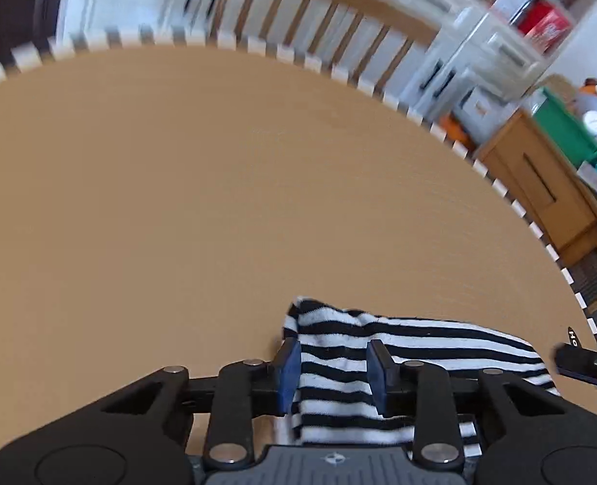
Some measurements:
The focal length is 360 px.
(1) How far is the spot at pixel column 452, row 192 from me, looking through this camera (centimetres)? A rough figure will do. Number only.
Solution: 40
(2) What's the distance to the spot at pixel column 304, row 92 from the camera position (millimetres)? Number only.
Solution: 395
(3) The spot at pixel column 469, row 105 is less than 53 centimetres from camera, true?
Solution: Nope
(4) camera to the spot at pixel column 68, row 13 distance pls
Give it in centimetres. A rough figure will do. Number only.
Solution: 72
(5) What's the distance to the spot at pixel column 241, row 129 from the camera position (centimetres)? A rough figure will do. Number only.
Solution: 30
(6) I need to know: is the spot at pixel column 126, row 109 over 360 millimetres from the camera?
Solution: Nope
